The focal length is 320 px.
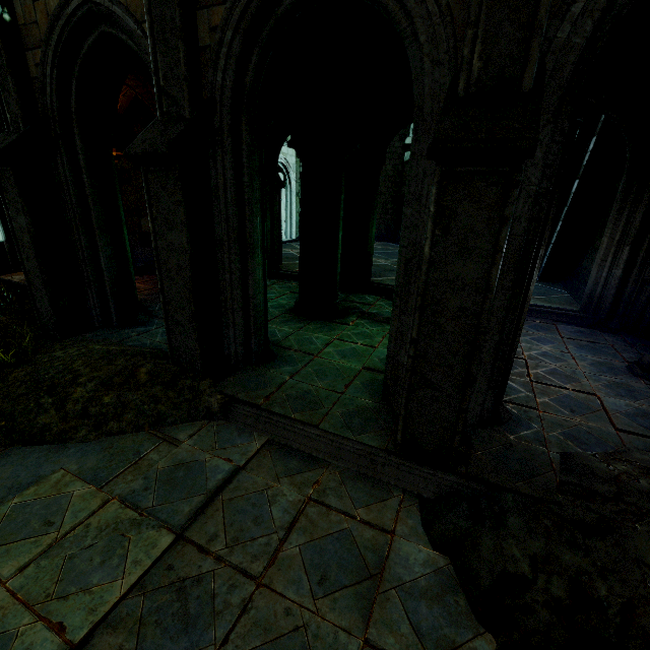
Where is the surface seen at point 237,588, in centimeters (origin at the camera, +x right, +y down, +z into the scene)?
(-64, 191, 236)

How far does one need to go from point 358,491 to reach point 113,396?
125 inches

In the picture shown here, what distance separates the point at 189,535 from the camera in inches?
106

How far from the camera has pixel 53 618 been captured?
2123 millimetres

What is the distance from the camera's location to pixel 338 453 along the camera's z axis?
11.6 feet

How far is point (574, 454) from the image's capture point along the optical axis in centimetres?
347

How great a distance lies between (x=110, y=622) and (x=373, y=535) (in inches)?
76.6

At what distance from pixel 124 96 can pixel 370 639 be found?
10726 millimetres

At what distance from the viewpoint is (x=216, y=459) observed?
341cm

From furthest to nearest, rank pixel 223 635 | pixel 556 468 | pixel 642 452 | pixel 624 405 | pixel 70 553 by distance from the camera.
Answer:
pixel 624 405
pixel 642 452
pixel 556 468
pixel 70 553
pixel 223 635

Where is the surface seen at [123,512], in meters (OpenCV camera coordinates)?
(-1.76, 1.64, 2.84)

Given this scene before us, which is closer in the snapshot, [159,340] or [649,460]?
[649,460]

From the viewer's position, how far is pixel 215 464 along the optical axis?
132 inches

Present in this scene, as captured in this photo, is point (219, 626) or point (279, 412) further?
point (279, 412)

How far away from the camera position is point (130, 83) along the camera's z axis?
22.3 ft

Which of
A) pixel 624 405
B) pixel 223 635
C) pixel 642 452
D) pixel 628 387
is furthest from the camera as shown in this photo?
pixel 628 387

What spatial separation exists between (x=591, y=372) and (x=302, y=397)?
15.5 feet

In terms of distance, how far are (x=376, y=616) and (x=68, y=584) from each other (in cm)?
218

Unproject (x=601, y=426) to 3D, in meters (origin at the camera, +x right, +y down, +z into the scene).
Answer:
(3.38, 1.24, 3.97)

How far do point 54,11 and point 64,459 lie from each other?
5526 millimetres

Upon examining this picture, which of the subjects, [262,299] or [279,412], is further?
[262,299]

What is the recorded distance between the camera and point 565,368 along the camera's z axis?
5273mm

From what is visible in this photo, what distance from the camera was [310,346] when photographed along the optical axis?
5664mm
